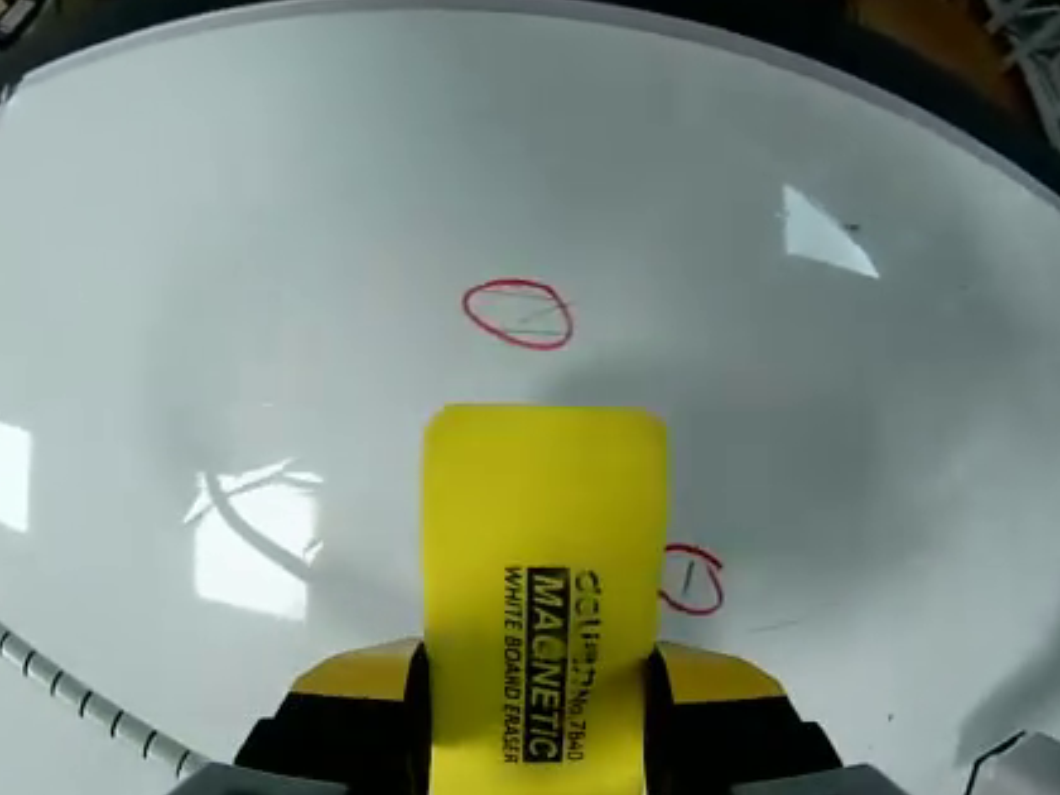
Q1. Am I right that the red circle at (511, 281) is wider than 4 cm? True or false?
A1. false

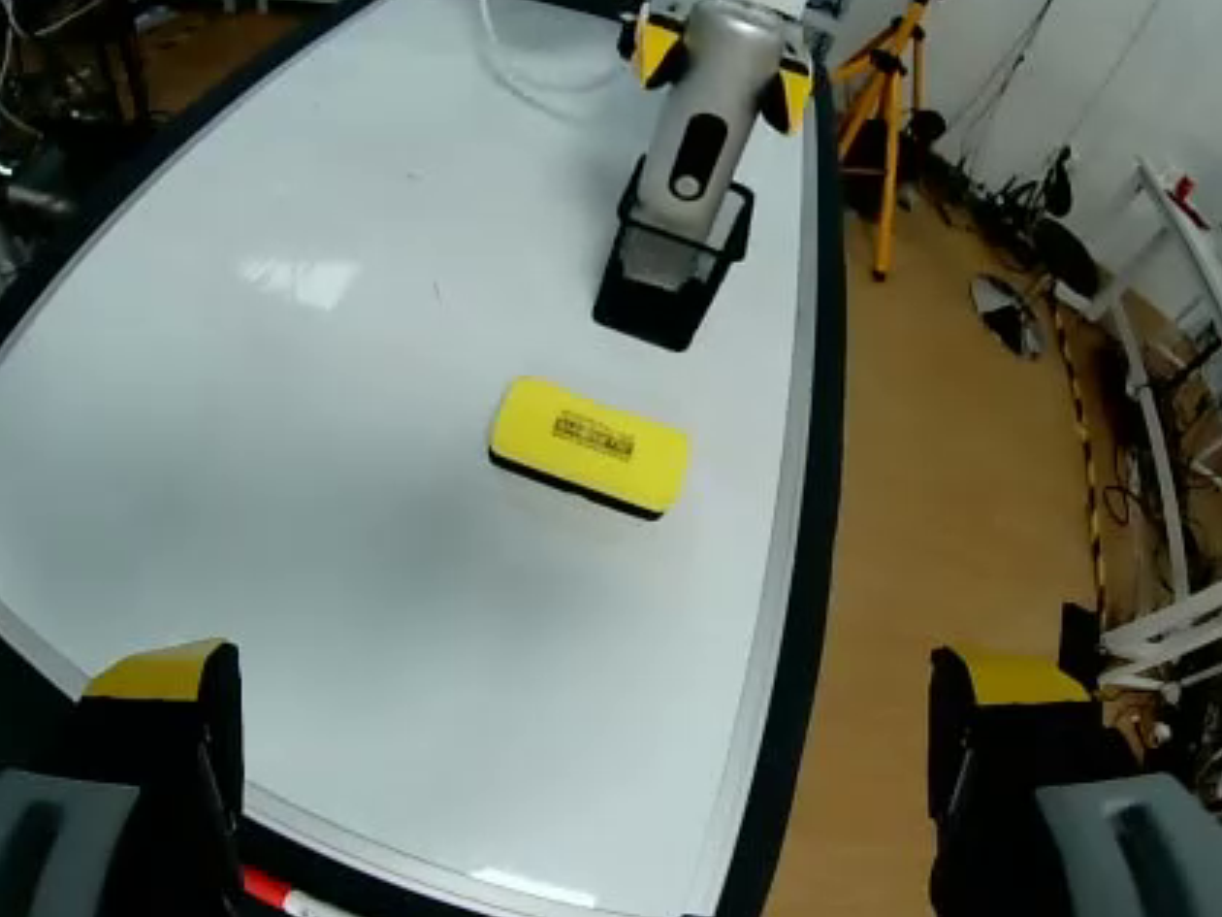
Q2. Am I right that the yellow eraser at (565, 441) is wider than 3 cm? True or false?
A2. true

